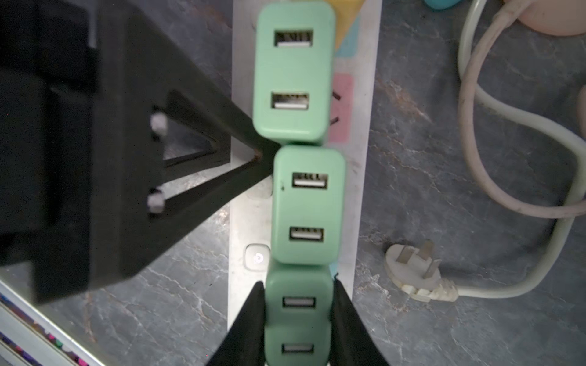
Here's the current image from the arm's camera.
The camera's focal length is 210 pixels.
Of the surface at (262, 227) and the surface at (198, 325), the surface at (262, 227) is higher.
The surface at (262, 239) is 1.2 inches above the table.
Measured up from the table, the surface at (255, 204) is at 1.1 inches.
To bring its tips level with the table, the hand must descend 2.4 inches.
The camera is 5.8 inches above the table.
